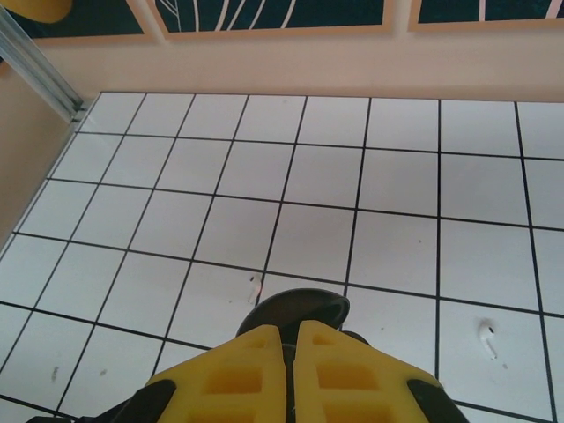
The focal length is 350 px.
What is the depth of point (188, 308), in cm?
42.2
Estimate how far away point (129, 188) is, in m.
0.53
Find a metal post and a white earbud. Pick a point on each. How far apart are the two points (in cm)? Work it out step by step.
Metal post: pixel (20, 52), depth ≈ 58.0 cm
White earbud: pixel (486, 332), depth ≈ 35.5 cm
Gap across the image ≈ 76.0 cm
Depth gap = 58.0 − 35.5 = 22.5 cm
Total distance = √(gap across the image² + depth gap²) = √(76.0² + 22.5²) = 79.3 cm
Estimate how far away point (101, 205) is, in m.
0.52
